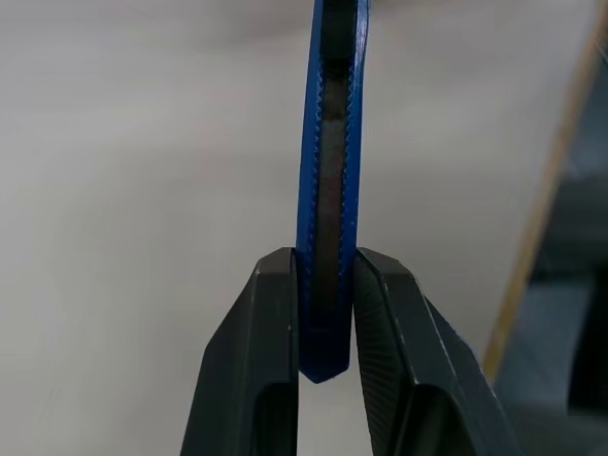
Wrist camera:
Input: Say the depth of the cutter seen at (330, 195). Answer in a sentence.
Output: In this image, the depth of the cutter seen at (330, 195) is roughly 9.3 cm.
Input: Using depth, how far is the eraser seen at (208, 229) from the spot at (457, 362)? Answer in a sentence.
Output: I'd need a view that shows the eraser, and this one doesn't.
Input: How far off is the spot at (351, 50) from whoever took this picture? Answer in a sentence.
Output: From the viewpoint of this photo, the spot at (351, 50) is 10.1 cm away.
